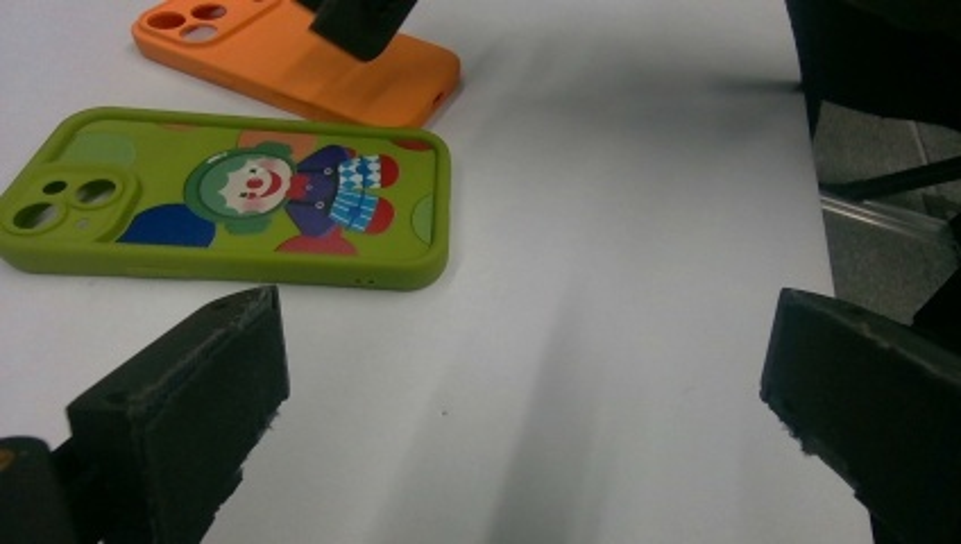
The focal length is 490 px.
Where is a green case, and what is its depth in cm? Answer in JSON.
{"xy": [227, 198], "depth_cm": 17.8}
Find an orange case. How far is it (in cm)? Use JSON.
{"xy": [295, 62], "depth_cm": 23.3}
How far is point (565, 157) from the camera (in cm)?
22.9
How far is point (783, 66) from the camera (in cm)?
30.5
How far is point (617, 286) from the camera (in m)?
0.19
